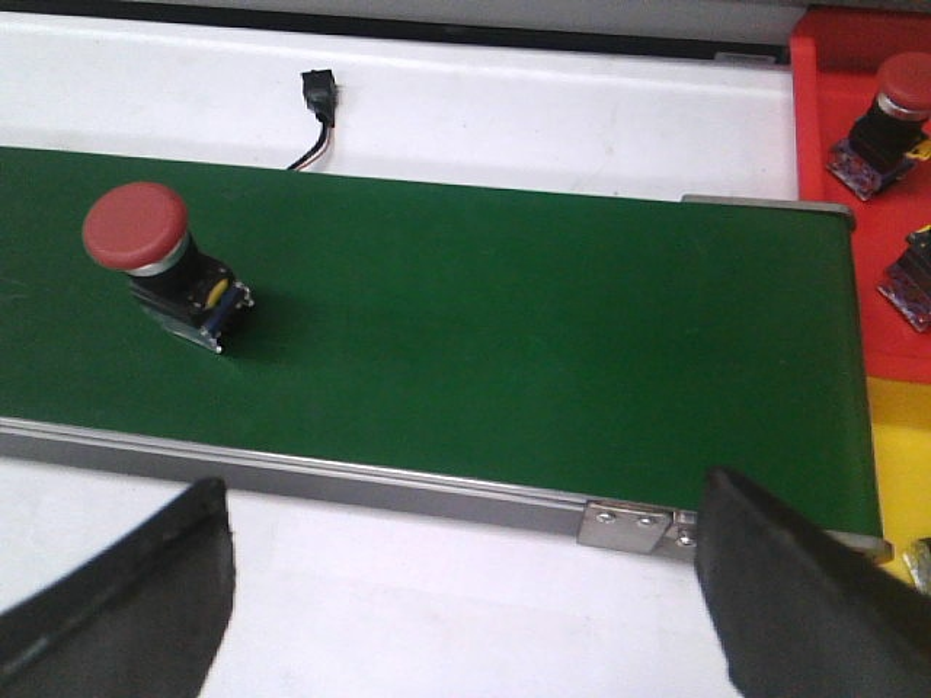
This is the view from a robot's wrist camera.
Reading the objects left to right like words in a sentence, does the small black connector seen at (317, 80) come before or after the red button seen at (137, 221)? after
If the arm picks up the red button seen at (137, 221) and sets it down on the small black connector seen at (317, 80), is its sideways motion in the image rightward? yes
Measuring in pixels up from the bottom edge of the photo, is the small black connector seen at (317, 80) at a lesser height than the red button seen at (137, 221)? no
